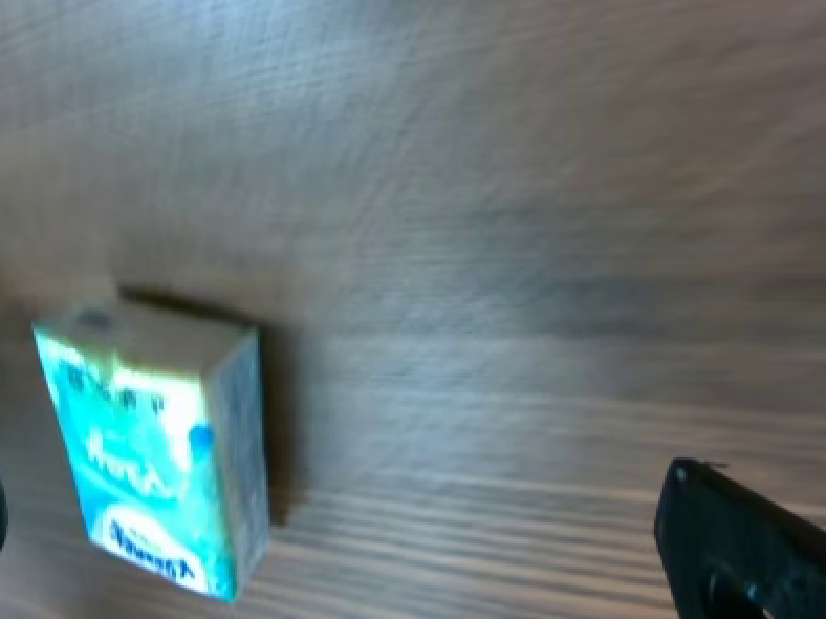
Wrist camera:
How far into the scene is the small teal packet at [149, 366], counting from the camera, in cm? Number only.

14.9

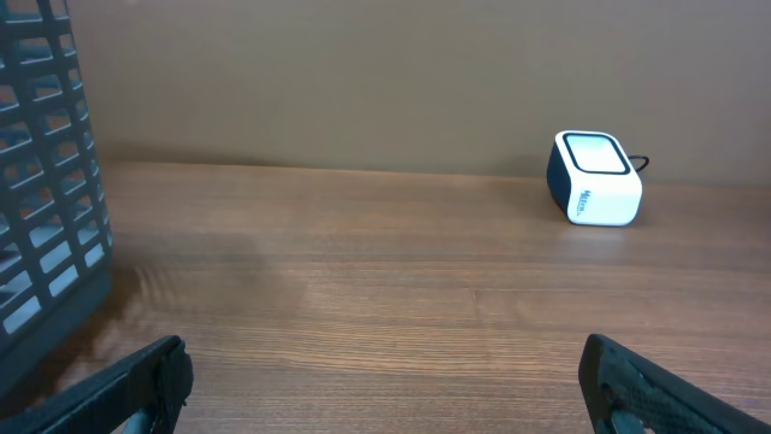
How far into the scene is the basket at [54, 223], counting from the camera, in cm? Number only.

28.3

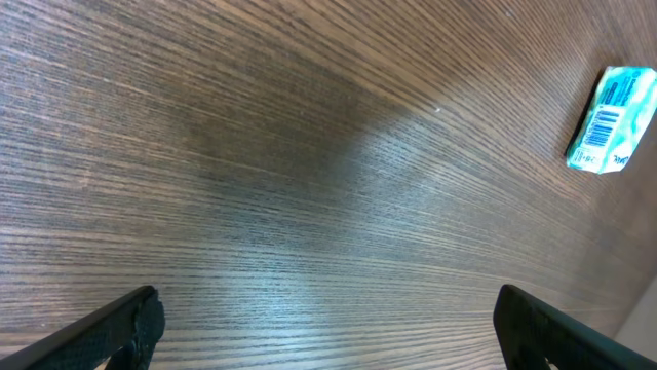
How far into the scene is the barcode at [606, 119], counting from the camera, in cm? Number only.

23.6

